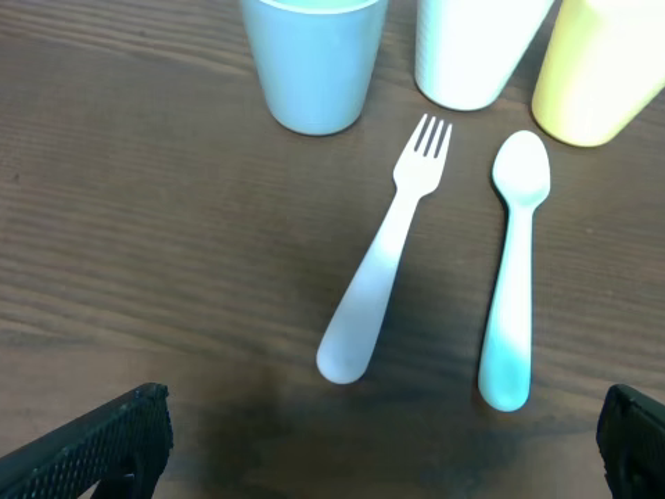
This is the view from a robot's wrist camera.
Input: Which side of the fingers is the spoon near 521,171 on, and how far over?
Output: From here, 8.1 cm right.
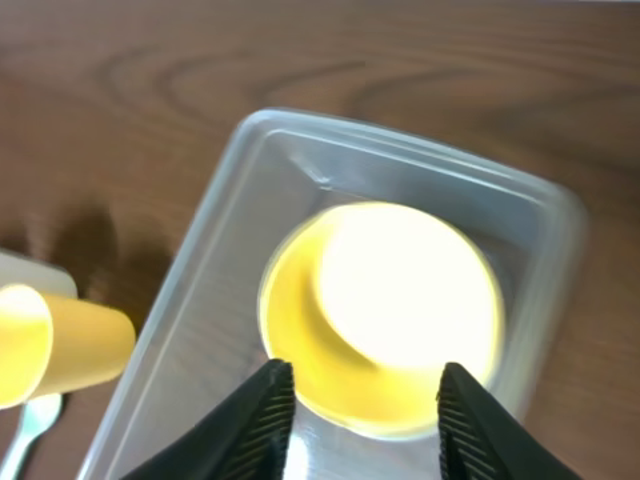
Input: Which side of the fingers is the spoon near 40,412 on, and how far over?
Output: From here, 26.4 cm left.
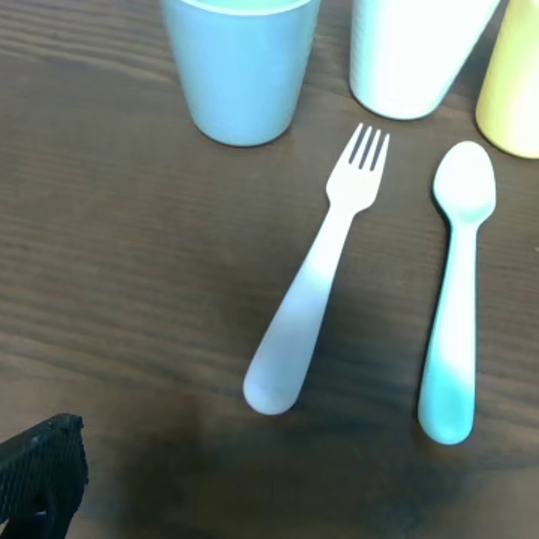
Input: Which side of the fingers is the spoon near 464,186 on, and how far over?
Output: From here, 8.1 cm right.
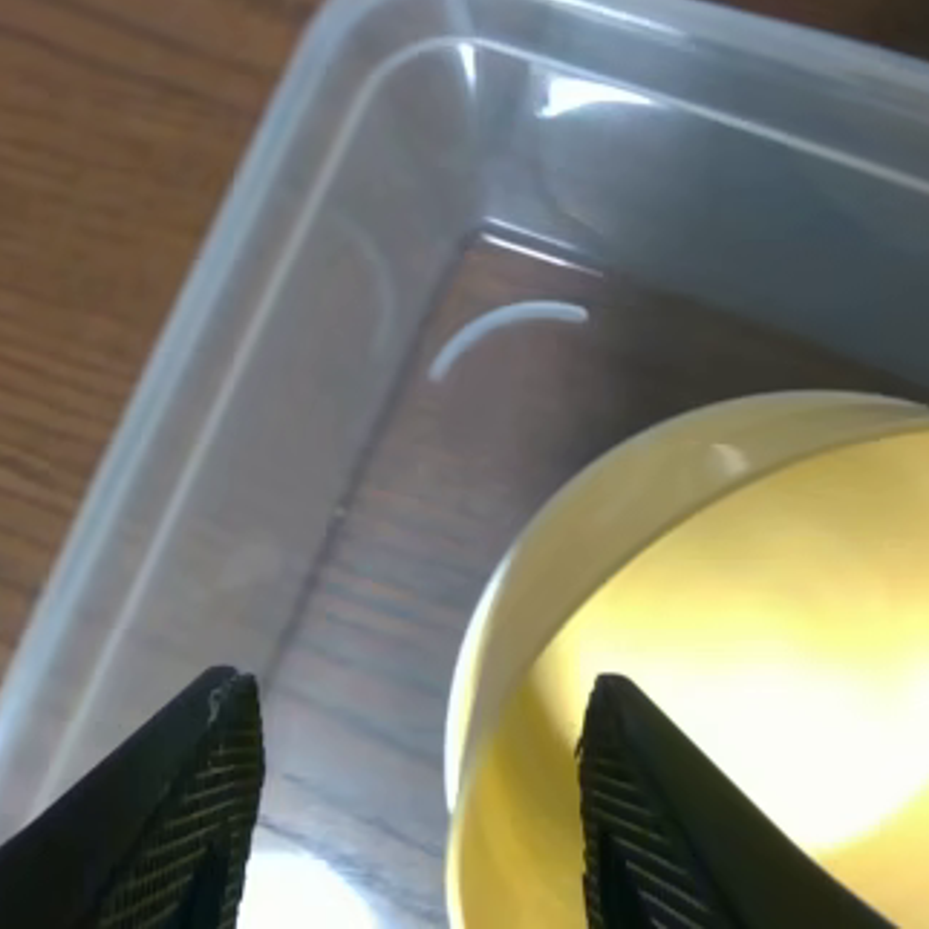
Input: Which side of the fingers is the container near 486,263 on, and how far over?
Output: From here, 1.7 cm right.
